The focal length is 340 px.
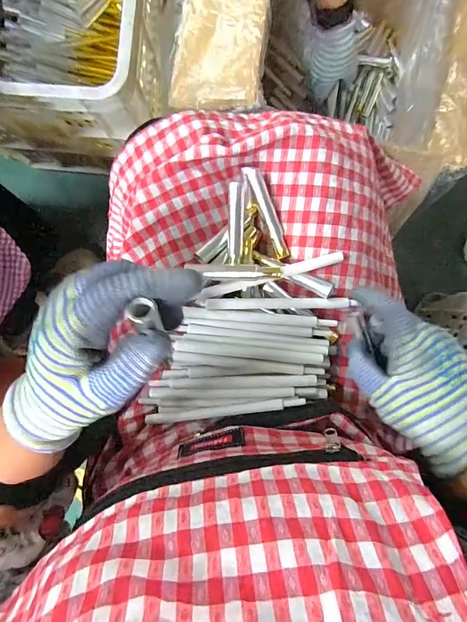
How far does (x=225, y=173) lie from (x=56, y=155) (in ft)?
1.620

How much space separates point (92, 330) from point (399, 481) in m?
0.201

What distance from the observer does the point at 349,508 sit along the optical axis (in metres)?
0.189

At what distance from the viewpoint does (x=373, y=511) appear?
0.629ft

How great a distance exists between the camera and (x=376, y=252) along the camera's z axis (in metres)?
0.352

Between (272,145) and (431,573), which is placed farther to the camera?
(272,145)

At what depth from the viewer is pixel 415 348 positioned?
26.9 cm

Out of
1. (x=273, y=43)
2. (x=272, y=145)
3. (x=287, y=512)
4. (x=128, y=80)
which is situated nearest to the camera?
(x=287, y=512)

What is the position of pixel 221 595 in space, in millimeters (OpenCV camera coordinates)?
(-6, 131, 157)

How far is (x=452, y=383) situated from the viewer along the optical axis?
268mm

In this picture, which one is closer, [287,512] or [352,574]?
[352,574]

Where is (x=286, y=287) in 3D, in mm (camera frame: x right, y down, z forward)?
(54, -24, 352)

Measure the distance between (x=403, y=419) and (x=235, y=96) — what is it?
39.4 centimetres

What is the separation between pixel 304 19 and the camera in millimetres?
614

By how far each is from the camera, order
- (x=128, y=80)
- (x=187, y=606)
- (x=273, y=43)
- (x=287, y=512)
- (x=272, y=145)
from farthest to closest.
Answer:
(x=273, y=43), (x=128, y=80), (x=272, y=145), (x=287, y=512), (x=187, y=606)

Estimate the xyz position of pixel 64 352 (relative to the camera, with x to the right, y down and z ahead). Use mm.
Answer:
(-89, 22, 180)

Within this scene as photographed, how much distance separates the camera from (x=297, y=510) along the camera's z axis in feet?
0.604

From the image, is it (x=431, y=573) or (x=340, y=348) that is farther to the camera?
(x=340, y=348)

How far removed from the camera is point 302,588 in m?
0.157

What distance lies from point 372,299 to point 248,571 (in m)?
0.218

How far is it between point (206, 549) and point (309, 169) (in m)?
0.306

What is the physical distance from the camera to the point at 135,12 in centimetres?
43.1

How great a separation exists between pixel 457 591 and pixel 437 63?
635 millimetres
